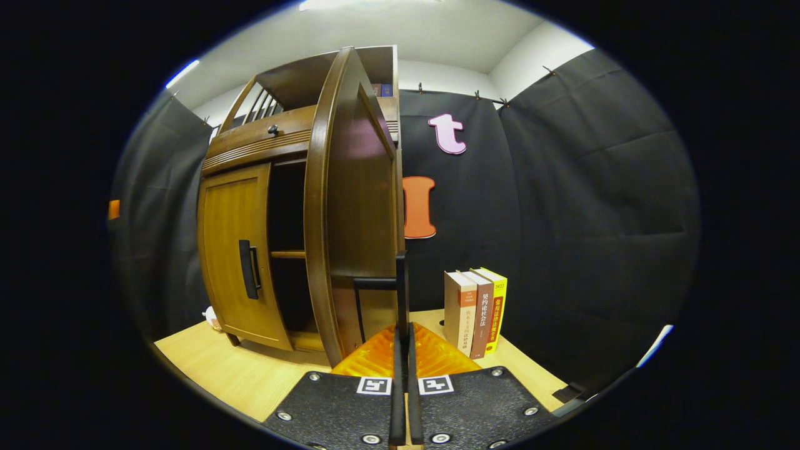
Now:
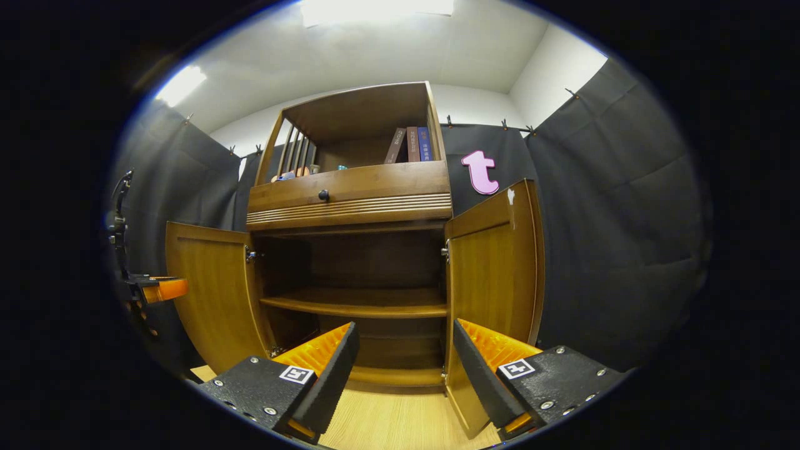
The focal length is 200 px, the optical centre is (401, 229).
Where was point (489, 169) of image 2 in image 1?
[456, 131]
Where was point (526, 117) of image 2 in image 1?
[503, 93]
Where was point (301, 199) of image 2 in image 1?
[253, 137]
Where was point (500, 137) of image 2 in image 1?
[472, 105]
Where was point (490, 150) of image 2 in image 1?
[460, 115]
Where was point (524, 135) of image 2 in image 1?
[497, 106]
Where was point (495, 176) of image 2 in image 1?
[463, 138]
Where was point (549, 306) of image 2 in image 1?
[519, 276]
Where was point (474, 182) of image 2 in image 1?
[439, 141]
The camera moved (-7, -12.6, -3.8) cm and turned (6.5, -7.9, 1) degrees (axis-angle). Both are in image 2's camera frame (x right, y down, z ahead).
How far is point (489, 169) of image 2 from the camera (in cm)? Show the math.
Match in image 1: (456, 131)
Lens distortion: too large to triangulate
Depth ≈ 103.7 cm
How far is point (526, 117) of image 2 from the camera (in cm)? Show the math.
Match in image 1: (503, 93)
Lens distortion: too large to triangulate
Depth ≈ 163.8 cm
